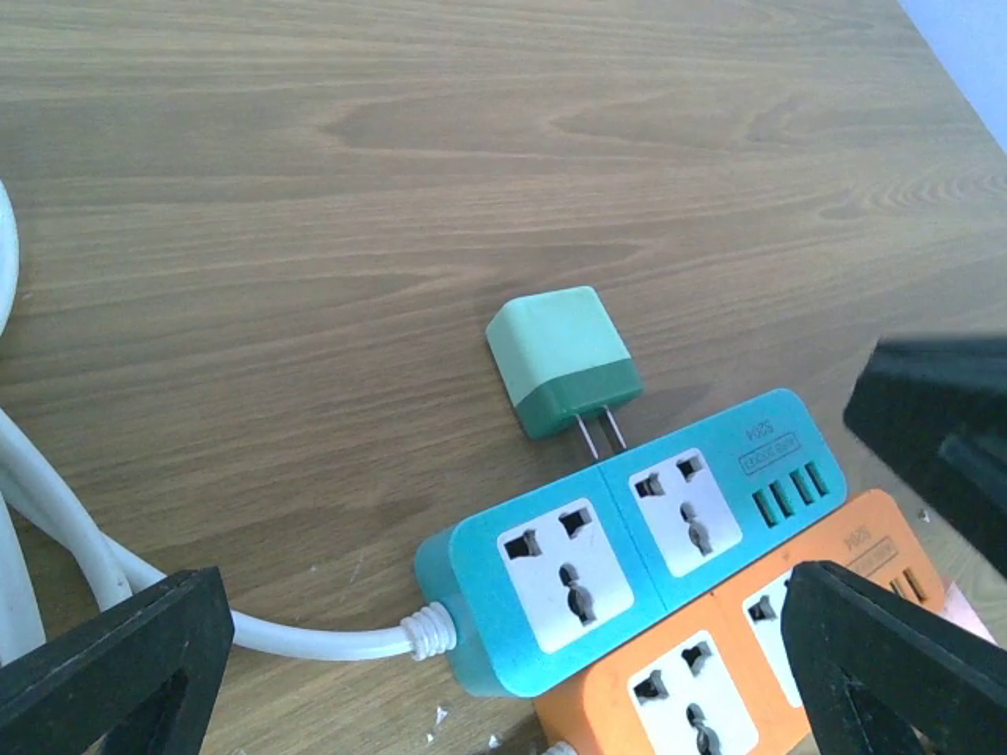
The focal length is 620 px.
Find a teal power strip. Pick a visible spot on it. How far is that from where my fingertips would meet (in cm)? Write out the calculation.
Where the fingertips would meet: pixel (506, 605), depth ≈ 9.5 cm
Teal power strip: pixel (551, 578), depth ≈ 17.0 cm
Ahead = object depth - fingertip depth = 17.0 - 9.5 = 7.5 cm
Right of the fingertips ≈ 1.3 cm
Down from the fingertips ≈ 1.9 cm
Total distance = √(ahead² + right² + down²) = √(7.5² + 1.3² + 1.9²) = 7.8 cm
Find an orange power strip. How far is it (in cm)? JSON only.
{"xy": [700, 677], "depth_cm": 17.6}
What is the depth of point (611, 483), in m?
0.19
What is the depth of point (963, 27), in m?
0.55
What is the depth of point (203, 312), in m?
0.19
